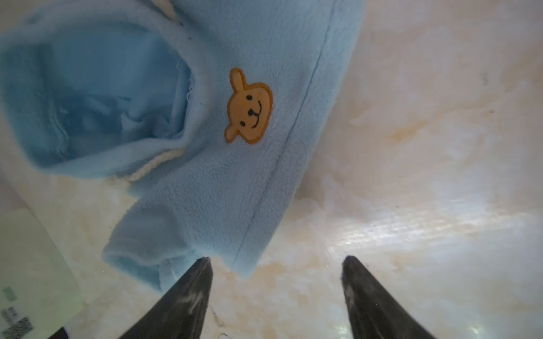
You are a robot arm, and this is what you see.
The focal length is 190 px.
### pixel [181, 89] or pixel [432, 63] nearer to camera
Pixel [432, 63].

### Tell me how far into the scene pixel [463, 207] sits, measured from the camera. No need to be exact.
About 10cm.

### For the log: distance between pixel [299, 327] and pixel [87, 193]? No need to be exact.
About 23cm.

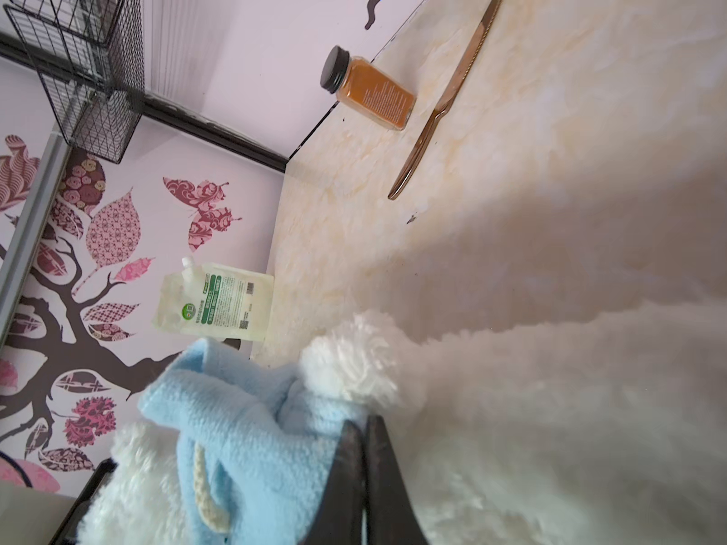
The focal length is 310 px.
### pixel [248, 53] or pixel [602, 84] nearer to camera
Pixel [602, 84].

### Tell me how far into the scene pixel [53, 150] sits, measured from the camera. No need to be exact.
About 60cm.

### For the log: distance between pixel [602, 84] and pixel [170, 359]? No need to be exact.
About 83cm.

